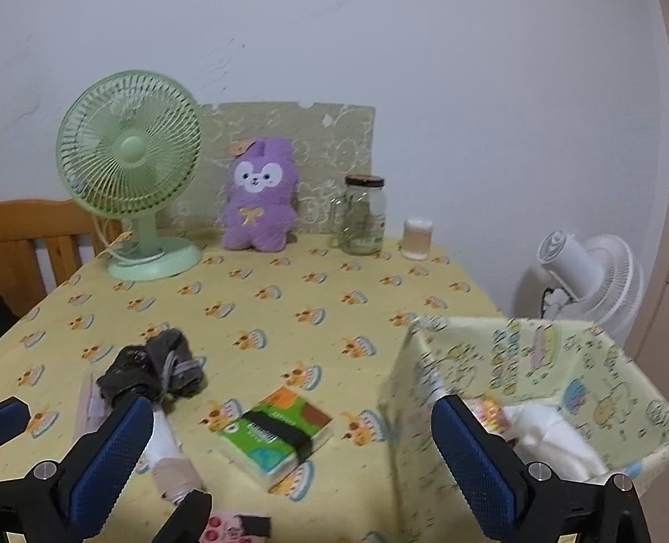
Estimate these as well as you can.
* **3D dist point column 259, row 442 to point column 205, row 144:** 24.4 inches.
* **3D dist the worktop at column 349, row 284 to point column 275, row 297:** 4.7 inches.
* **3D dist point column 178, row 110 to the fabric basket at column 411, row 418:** 18.3 inches.
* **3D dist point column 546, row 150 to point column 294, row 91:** 24.1 inches.
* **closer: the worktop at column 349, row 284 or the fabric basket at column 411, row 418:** The fabric basket.
